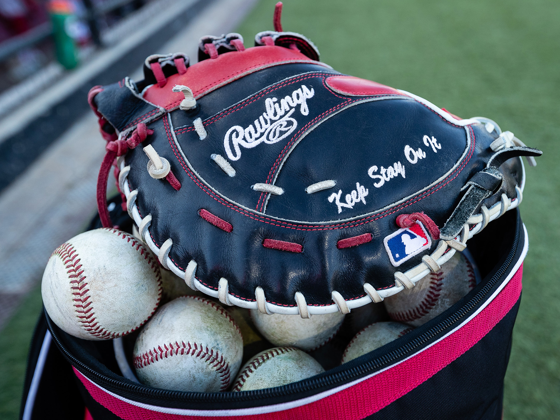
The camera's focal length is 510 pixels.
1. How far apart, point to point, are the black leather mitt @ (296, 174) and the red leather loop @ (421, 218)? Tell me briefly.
Close to 8.0 cm.
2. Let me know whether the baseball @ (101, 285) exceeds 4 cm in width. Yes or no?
Yes
